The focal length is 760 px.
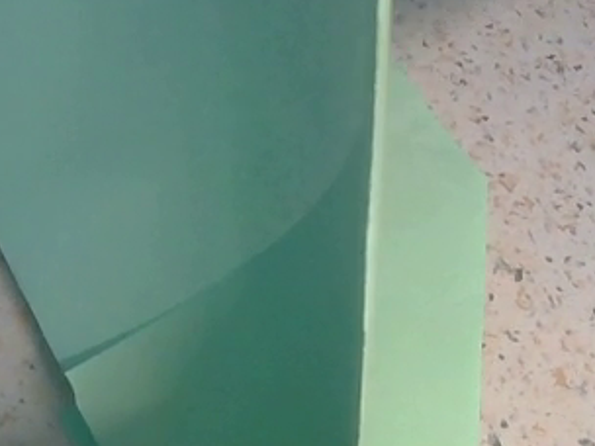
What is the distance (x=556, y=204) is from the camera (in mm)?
170

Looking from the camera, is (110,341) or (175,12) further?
(175,12)

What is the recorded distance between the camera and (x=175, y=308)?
0.429 feet

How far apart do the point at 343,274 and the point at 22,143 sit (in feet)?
0.202

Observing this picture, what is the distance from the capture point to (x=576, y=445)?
144mm

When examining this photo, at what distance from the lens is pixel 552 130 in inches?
7.10

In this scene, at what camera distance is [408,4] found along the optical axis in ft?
0.601

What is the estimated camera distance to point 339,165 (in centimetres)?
15.6

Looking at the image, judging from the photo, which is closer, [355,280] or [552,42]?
[355,280]

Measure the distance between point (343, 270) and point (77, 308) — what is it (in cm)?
4.8

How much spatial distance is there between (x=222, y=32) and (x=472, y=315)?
0.078 metres

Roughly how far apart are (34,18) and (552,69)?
123 mm

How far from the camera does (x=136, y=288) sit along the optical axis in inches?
5.12

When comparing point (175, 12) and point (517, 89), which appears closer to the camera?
point (175, 12)

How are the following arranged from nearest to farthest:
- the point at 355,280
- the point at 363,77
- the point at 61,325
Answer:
the point at 61,325
the point at 355,280
the point at 363,77

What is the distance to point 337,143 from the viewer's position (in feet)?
0.519

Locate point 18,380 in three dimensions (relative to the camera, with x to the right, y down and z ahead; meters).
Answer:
(-0.042, 0.024, 0.118)

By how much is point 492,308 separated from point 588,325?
23 millimetres

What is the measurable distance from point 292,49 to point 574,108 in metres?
0.074

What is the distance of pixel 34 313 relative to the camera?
122 millimetres

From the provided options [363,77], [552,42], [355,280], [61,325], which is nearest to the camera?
[61,325]

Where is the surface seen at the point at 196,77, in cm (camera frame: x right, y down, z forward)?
(-2.0, -2.9, 15.3)

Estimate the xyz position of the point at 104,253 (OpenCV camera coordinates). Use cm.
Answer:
(-3.2, 0.5, 13.1)
